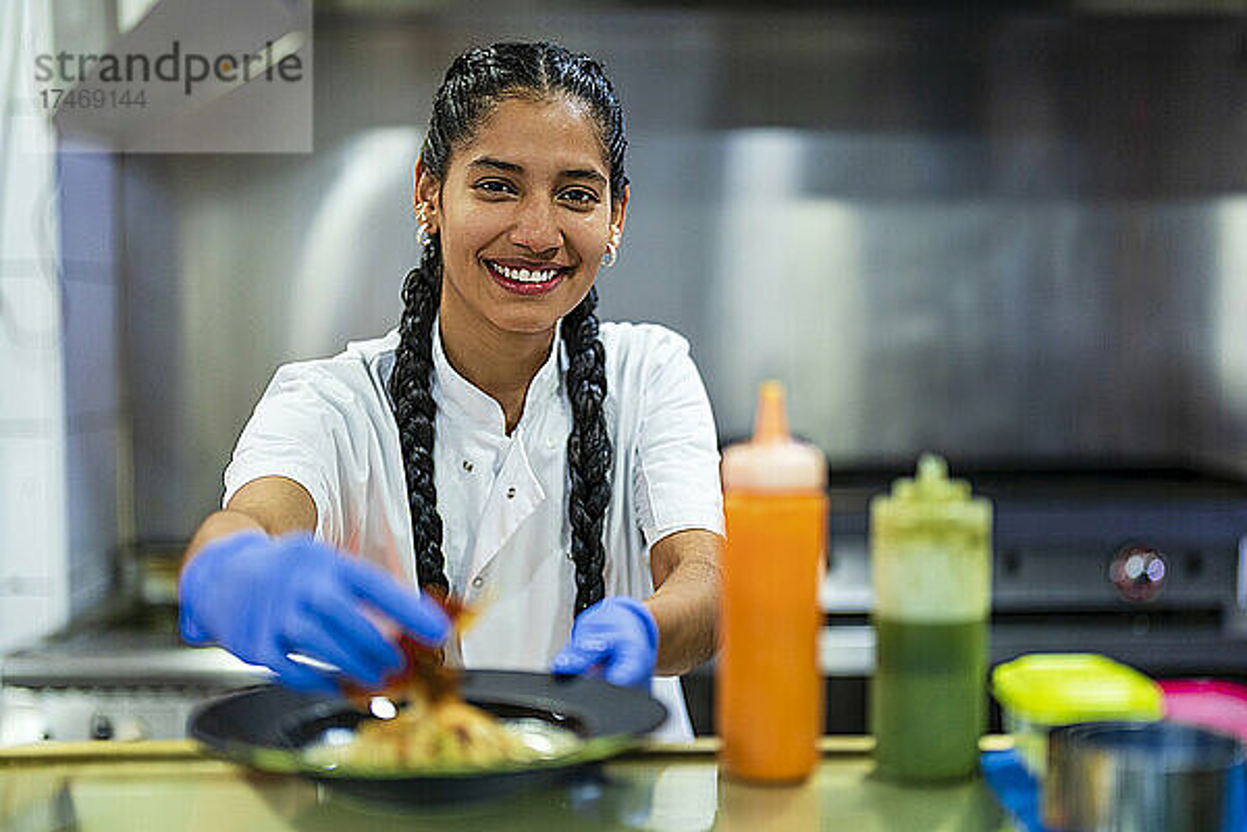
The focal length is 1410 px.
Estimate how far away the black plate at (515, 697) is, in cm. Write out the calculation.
Opposite edges: (201, 745), (669, 712)
Actual size: about 28.4 cm
Size in pixels = sqrt((669 - 201)^2 + (745 - 712)^2) = 469 px
Distance from the camera = focal length * actual size / size in pixels = 1410 * 28.4 / 469 = 85.4 cm
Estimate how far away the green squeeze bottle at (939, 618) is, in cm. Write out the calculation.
Opposite edges: (930, 455), (930, 783)
Actual size: about 19.7 cm
Size in pixels = 783 - 455 = 328 px
Distance from the camera = focal length * actual size / size in pixels = 1410 * 19.7 / 328 = 84.7 cm
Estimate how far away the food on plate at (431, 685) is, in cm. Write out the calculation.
Opposite edges: (315, 747), (578, 747)
Actual size: about 15.3 cm
Size in pixels = 578 - 315 = 263 px
Distance from the camera = focal length * actual size / size in pixels = 1410 * 15.3 / 263 = 82.0 cm
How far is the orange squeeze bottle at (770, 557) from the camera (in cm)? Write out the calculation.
Opposite edges: (775, 380), (765, 784)
Actual size: about 23.9 cm
Size in pixels = sqrt((775 - 765)^2 + (784 - 380)^2) = 404 px
Distance from the camera = focal length * actual size / size in pixels = 1410 * 23.9 / 404 = 83.4 cm
